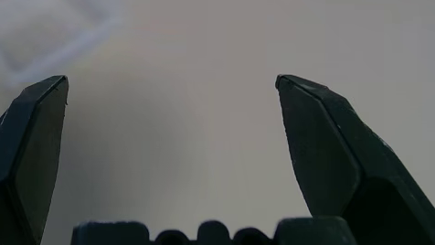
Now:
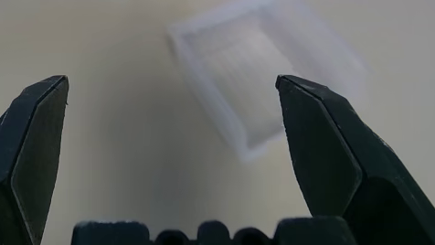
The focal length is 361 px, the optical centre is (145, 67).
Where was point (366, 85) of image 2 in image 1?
[131, 15]
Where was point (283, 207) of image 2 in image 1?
hidden
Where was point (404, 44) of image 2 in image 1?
out of view
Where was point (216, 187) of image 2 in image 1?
out of view
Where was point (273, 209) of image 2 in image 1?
hidden
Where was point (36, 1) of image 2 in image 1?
out of view
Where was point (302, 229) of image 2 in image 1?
on the gripper
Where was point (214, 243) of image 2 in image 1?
on the gripper
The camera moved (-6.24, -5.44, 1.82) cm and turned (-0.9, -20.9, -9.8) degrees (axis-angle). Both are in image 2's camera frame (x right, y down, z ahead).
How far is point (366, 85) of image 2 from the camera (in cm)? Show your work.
Match in image 1: (131, 15)
Lens distortion: small
With the camera's turn undone = (131, 15) rotated by (0.9, 20.9, 9.8) degrees = (277, 16)
Disparity in x = 277 - 366 = -89 px
Pixels from centre = 277 - 145 = 132 px
Depth = (focal length * move right - pixels from centre * move ahead) / disparity = (361 * (-6.24) - 132 * 1.82) / (-89) = (-2252.64 - 240.24) / (-89) = -2492.88 / (-89) = 28.0 cm
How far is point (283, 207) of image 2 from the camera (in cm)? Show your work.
Match in image 1: hidden, so can't triangulate
Depth by eye ~ 22.3 cm
